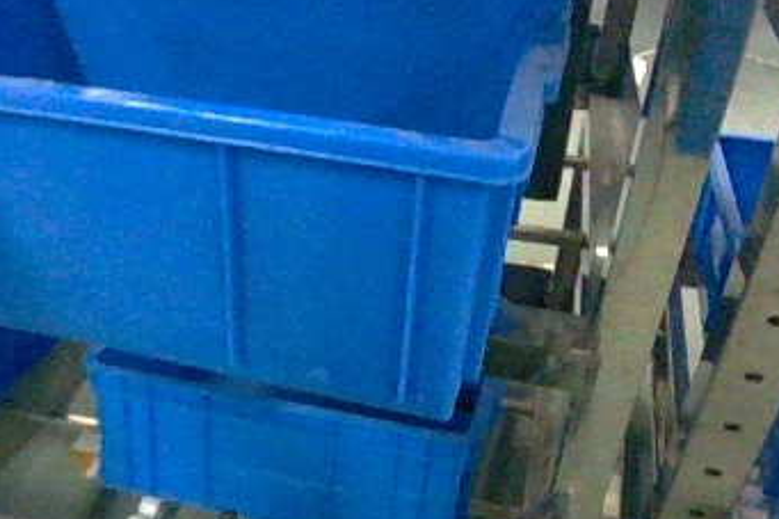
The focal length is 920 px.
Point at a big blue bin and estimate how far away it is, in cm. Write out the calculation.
Location: (295, 460)
Edges: (103, 440), (476, 467)
Size in pixels = sqrt((476 - 103)^2 + (467 - 440)^2) = 374 px
Physical size ≈ 38.3 cm
Distance from the camera = focal length * physical size / size in pixels = 920 * 38.3 / 374 = 94.2 cm
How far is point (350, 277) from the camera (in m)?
0.459
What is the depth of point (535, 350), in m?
0.585
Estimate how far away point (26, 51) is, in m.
0.762
